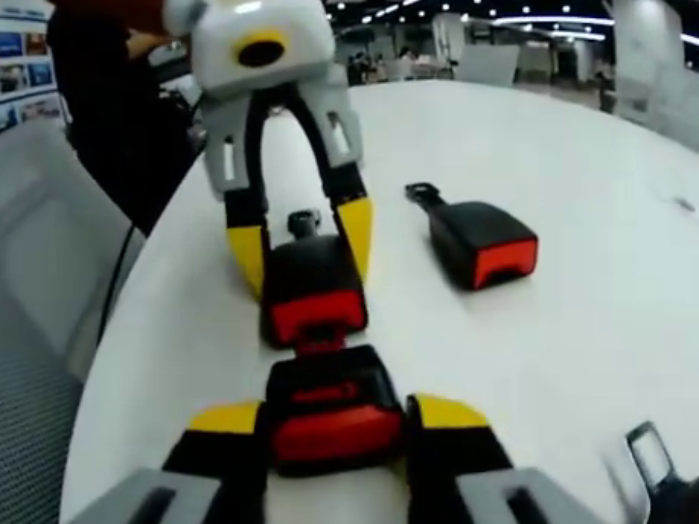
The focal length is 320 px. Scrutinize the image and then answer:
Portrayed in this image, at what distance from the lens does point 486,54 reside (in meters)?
1.233

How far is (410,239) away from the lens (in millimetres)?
231

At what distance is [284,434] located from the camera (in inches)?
3.75

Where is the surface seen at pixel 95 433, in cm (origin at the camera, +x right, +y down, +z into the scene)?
(-13.4, 9.3, 11.3)

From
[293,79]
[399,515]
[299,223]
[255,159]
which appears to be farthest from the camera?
[299,223]

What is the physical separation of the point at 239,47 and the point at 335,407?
0.157 m

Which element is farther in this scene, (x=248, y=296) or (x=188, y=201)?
(x=188, y=201)

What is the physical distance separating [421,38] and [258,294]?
6.422 meters

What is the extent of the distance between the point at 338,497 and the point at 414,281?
0.130 meters

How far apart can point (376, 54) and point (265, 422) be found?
6.469 metres

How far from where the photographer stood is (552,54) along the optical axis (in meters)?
3.984

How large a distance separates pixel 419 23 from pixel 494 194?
249.30 inches

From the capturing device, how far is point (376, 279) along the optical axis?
198mm

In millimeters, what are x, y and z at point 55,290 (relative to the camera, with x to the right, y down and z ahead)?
(-232, 23, 175)

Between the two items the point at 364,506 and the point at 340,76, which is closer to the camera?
the point at 364,506

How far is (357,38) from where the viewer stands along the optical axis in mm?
5076

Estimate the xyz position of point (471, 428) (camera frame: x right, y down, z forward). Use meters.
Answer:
(0.036, 0.048, 0.080)

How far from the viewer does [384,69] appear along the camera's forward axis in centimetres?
452.9

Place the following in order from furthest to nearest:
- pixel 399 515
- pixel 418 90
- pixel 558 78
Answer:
pixel 558 78, pixel 418 90, pixel 399 515

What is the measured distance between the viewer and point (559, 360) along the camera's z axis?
0.419 feet

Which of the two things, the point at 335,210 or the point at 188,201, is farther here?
the point at 188,201

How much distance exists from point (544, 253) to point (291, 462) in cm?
20.1

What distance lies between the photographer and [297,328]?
0.481 ft
